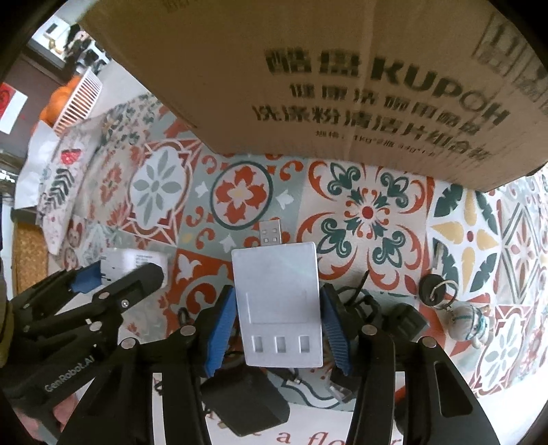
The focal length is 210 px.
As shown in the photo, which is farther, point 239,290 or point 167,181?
point 167,181

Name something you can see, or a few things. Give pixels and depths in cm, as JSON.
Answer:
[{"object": "silver hub", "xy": [279, 301], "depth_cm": 11.2}]

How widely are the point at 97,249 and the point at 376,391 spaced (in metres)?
0.290

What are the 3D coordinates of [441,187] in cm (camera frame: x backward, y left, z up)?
(-12.2, -12.5, 3.7)

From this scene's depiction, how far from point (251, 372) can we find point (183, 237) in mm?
116

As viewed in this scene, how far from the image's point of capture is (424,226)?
123mm

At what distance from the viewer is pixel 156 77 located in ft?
0.207

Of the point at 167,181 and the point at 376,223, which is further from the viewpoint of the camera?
the point at 167,181

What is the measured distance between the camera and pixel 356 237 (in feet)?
0.436

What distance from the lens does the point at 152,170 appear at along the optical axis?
7.05 inches

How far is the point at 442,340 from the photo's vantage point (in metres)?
0.108

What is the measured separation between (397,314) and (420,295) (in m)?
0.031

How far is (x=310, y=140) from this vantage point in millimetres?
115

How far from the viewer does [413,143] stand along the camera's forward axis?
8.8cm

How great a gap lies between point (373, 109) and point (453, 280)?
0.130 m

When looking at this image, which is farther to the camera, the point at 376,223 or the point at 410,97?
the point at 376,223

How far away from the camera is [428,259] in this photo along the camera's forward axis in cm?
12.0

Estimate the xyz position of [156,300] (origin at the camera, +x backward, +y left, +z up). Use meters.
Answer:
(-0.160, 0.107, -0.057)
